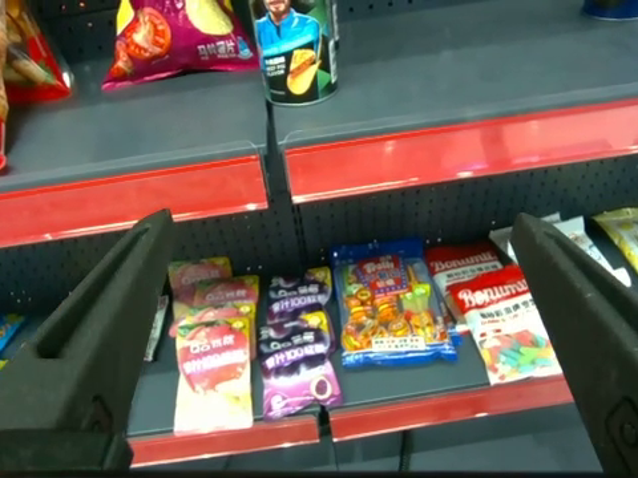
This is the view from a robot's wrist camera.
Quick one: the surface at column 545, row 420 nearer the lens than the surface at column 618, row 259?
no
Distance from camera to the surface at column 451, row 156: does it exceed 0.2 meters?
yes
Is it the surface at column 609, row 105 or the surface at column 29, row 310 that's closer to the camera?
the surface at column 609, row 105
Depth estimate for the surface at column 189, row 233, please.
about 0.752 meters
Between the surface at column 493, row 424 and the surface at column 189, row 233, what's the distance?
about 0.752 meters
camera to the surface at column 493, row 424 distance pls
about 0.935 meters
